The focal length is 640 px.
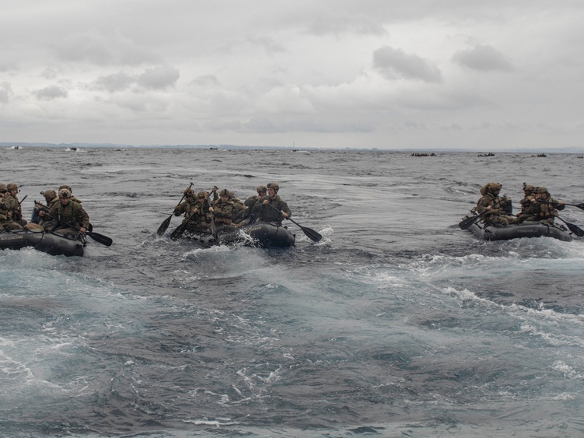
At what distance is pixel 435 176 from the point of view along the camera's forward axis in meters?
63.6

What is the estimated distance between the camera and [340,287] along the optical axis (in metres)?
15.8

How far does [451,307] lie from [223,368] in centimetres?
580

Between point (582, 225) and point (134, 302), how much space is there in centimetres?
2058

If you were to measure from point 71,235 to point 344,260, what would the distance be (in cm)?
827

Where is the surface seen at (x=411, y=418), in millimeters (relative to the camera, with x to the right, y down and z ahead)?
(1617, 2702, 8733)

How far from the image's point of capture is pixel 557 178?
64.8m

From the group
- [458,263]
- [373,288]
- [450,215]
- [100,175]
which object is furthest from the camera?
[100,175]

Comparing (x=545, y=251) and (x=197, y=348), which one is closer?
(x=197, y=348)

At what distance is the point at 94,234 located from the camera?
2003 cm

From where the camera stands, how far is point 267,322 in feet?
42.4

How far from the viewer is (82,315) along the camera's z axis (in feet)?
42.6

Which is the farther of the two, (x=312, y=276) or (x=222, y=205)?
(x=222, y=205)

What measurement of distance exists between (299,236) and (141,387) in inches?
559

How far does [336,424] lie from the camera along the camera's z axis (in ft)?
28.2

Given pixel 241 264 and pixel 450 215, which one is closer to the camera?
pixel 241 264

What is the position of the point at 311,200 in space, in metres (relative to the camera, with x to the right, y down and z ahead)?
(1.12, -1.08, 37.32)

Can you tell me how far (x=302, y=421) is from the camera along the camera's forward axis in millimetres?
8663

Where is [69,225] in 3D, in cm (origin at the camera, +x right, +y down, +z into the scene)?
(-677, 19, 1938)

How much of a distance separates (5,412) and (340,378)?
16.0 ft

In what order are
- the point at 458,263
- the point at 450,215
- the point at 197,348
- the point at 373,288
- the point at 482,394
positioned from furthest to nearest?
the point at 450,215
the point at 458,263
the point at 373,288
the point at 197,348
the point at 482,394

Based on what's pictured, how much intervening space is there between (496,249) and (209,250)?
29.7ft

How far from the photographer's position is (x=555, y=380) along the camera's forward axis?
33.0 feet
